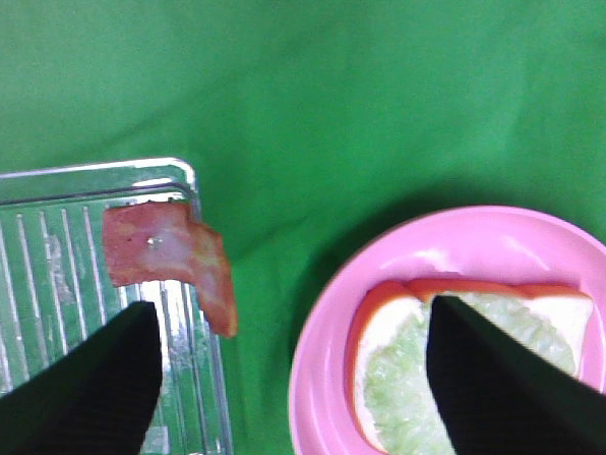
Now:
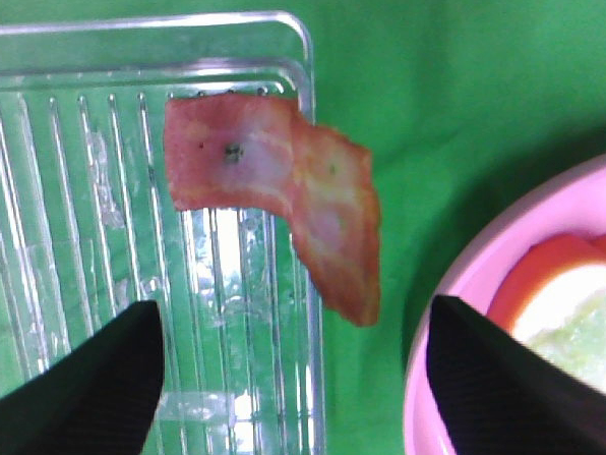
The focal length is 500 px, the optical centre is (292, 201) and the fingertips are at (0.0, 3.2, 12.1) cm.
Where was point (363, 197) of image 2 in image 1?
[220, 261]
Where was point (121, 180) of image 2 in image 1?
[71, 268]
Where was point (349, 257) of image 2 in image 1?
[219, 297]
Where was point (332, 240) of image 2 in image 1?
[211, 289]
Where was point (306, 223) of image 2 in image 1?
[199, 282]
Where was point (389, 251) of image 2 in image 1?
[271, 303]
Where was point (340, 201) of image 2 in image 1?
[211, 265]
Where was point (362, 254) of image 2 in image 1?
[224, 293]
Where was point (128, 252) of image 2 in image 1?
[78, 322]
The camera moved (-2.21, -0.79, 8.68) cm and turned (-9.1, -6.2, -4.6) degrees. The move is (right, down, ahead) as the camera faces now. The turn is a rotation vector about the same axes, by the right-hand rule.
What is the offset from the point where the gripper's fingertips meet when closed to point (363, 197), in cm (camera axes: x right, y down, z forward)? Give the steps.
In image 1: (220, 261)
Lens distortion: small
Corrected for the turn = (220, 261) rotated by (9.1, 6.2, 4.6) degrees = (274, 177)
Parallax in x = 274 − 363 = -89 px
Pixels from centre = 274 − 292 = -18 px
Depth = (focal length × move right − pixels from centre × move ahead) / parallax = (500 × (-2.21) − (-18) × 8.68) / (-89) = (-1105 − (-156.24)) / (-89) = -948.76 / (-89) = 10.7 cm
Right of the camera = (x − centre x) × depth / focal length = (363 − 292) × 10.7 / 500 = 1.5 cm
Down from the camera = (y − centre y) × depth / focal length = (197 − 201) × 10.7 / 500 = -0.1 cm
From the fingertips = (right, down, depth) − fingertips = (1.5, -0.1, 10.7) − (0.0, 3.2, 12.1) = (1.5, -3.3, -1.4) cm
Between the fingers? no
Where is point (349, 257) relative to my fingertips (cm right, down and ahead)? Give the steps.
In image 1: (219, 297)
Lens distortion: small
Corrected for the turn = (219, 297) rotated by (9.1, 6.2, 4.6) degrees = (270, 212)
Parallax in x = 270 − 349 = -79 px
Pixels from centre = 270 − 292 = -22 px
Depth = (focal length × move right − pixels from centre × move ahead) / parallax = (500 × (-2.21) − (-22) × 8.68) / (-79) = (-1105 − (-190.96)) / (-79) = -914.04 / (-79) = 11.6 cm
Right of the camera = (x − centre x) × depth / focal length = (349 − 292) × 11.6 / 500 = 1.3 cm
Down from the camera = (y − centre y) × depth / focal length = (257 − 201) × 11.6 / 500 = 1.3 cm
From the fingertips = (right, down, depth) − fingertips = (1.3, 1.3, 11.6) − (0.0, 3.2, 12.1) = (1.3, -1.9, -0.5) cm
Between the fingers? no
